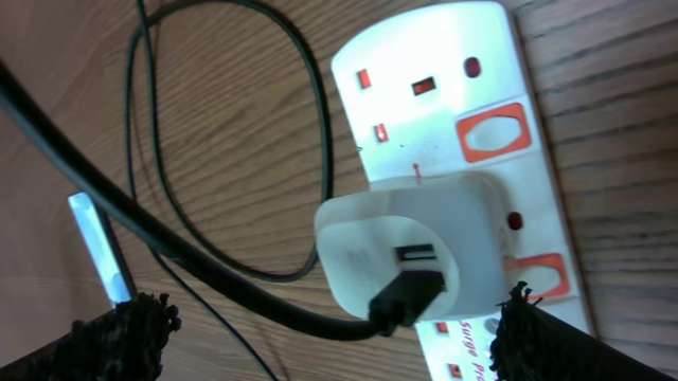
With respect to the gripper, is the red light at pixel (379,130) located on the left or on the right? right
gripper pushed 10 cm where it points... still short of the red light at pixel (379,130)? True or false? False.
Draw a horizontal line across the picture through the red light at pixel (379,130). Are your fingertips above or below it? Below.
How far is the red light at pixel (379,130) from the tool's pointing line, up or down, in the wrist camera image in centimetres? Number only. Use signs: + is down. -3.5
